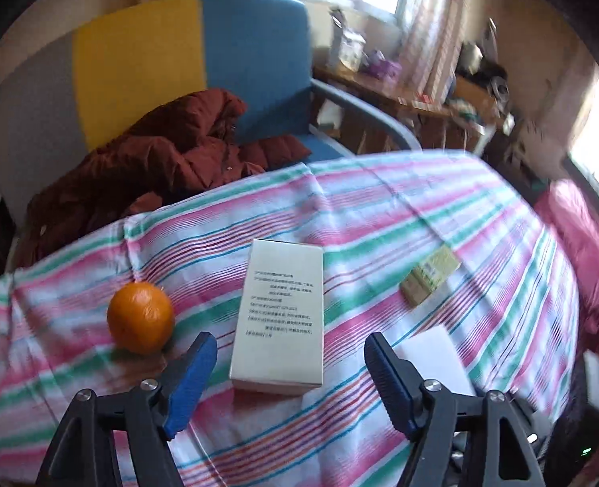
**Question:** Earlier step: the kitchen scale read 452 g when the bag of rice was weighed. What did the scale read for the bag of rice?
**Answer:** The scale read 452 g for the bag of rice.

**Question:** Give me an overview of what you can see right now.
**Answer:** A striped, multicoloured cloth is spread out in front of the gripper, with a round fruit, an upright pale box printed with text and a couple of smaller items on it. Behind it is a seat with blue, yellow and grey sections and a dark red puffy garment lying on it. Further back there is a cluttered wooden table near a window with a curtain.

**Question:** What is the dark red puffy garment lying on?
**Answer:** The blue, yellow and grey seat.

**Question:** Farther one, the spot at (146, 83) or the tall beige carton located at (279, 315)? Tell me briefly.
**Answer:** The spot at (146, 83) is the more distant one.

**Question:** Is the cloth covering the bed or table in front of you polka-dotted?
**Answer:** No, it is striped.

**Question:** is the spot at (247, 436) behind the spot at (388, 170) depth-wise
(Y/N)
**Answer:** N

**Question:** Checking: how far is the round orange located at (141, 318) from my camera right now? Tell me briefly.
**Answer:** Around 0.130 meters.

